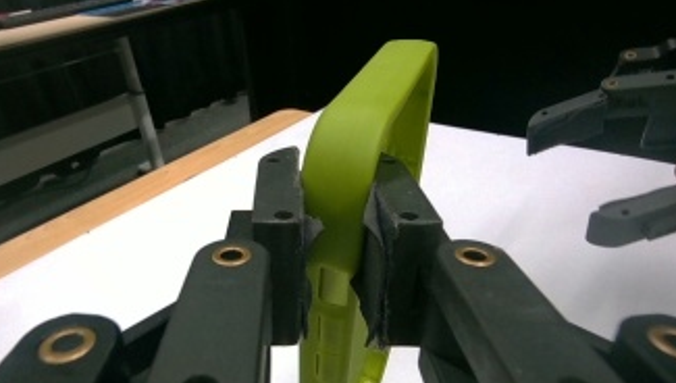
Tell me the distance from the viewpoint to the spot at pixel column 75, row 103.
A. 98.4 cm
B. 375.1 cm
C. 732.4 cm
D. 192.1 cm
D. 192.1 cm
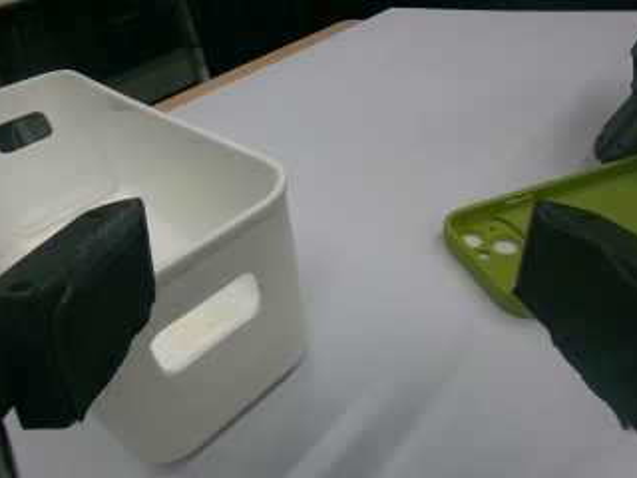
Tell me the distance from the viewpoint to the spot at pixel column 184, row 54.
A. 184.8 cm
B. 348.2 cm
A. 184.8 cm
